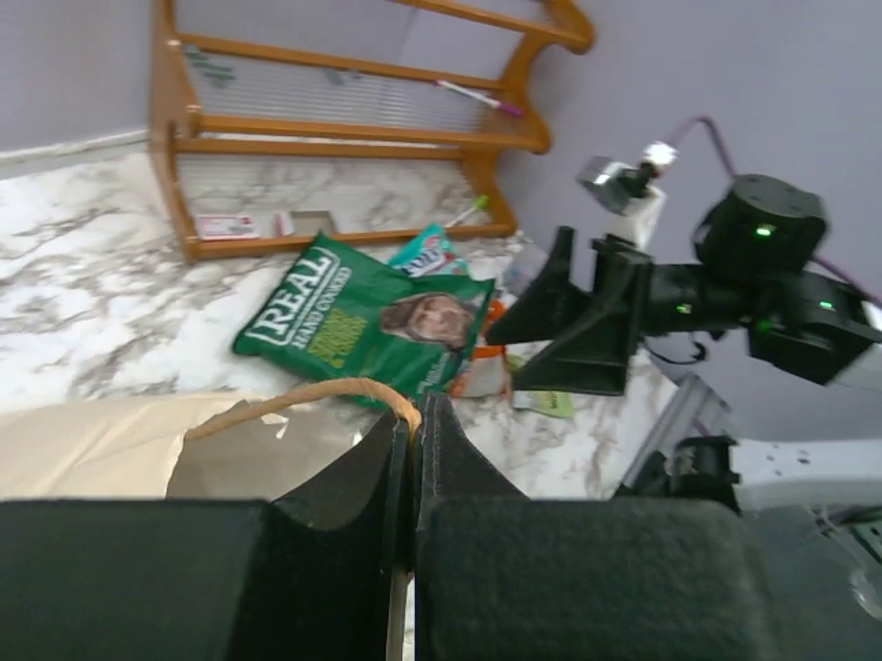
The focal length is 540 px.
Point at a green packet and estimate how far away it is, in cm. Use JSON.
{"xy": [345, 316], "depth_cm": 59.1}
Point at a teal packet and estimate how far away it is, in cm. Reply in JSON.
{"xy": [430, 255], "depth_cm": 73.9}
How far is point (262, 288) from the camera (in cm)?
62.0
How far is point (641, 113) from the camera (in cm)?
74.6
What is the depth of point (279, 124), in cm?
54.4
